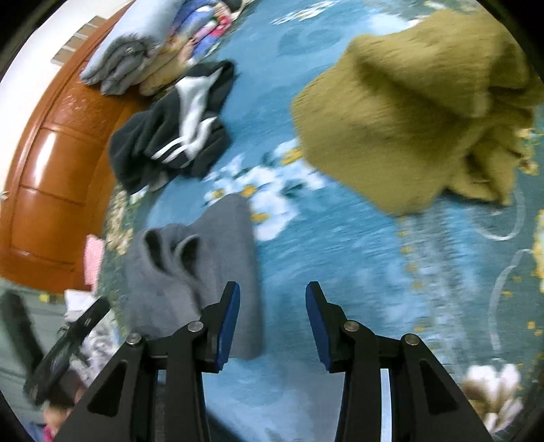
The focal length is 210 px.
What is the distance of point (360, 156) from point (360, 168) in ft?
0.04

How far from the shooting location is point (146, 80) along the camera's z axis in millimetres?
589

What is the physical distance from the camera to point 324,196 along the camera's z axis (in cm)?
20.8

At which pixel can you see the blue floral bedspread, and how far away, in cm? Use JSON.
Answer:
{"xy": [340, 255], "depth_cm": 18.6}

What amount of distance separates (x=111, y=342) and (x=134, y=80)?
99.0cm

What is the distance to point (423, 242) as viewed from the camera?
5.70 inches

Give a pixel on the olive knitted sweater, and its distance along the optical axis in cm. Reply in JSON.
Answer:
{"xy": [418, 112], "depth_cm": 10.8}

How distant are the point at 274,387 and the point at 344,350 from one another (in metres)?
0.17

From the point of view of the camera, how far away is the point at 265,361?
7.86 inches

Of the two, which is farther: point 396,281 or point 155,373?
point 396,281

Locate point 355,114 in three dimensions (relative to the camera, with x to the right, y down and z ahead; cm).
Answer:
(7.2, -10.3, 14.9)

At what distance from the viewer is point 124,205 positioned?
0.56m

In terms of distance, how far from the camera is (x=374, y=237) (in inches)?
6.74

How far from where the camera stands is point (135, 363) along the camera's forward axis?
5.1cm

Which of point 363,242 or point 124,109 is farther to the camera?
point 124,109

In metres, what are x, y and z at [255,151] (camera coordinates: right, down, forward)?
(-0.022, -0.115, 0.278)

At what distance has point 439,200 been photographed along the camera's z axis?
5.52 inches

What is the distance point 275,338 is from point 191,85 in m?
0.39

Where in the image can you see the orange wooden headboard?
(51, 187)

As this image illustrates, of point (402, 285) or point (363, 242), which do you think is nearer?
point (402, 285)
